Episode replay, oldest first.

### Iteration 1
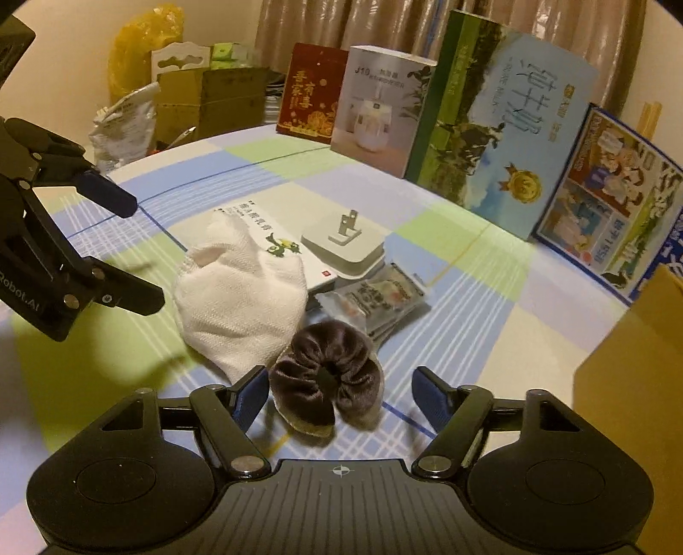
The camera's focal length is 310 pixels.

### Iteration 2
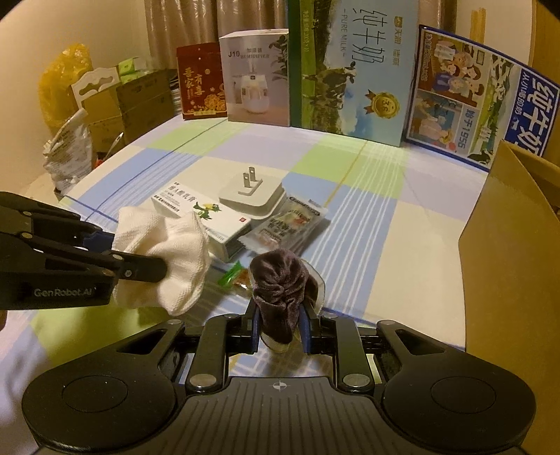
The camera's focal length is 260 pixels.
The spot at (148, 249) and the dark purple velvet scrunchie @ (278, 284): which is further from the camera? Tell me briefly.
The spot at (148, 249) lies farther out.

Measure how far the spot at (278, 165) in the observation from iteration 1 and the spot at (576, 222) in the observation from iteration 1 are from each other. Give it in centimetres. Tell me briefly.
My estimate is 42.5 cm.

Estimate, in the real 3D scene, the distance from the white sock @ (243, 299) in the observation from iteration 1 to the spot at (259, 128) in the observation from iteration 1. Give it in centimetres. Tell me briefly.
About 47.1 cm.

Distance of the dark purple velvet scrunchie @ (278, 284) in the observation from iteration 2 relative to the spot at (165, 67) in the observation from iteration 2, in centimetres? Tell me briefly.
I get 192.9 cm.

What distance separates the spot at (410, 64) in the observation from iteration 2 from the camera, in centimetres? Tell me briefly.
The spot at (410, 64) in the observation from iteration 2 sits about 29.0 cm away.

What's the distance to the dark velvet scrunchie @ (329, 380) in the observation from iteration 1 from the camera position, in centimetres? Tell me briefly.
That's 15.6 cm.

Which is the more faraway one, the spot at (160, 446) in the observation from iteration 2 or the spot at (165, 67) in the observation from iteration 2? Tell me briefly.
I'd go with the spot at (165, 67) in the observation from iteration 2.

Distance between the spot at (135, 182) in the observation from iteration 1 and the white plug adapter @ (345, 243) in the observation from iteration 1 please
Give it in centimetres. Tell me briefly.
That's roughly 28.8 cm.

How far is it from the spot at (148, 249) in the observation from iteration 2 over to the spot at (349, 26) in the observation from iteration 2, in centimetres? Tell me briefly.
About 39.5 cm apart.

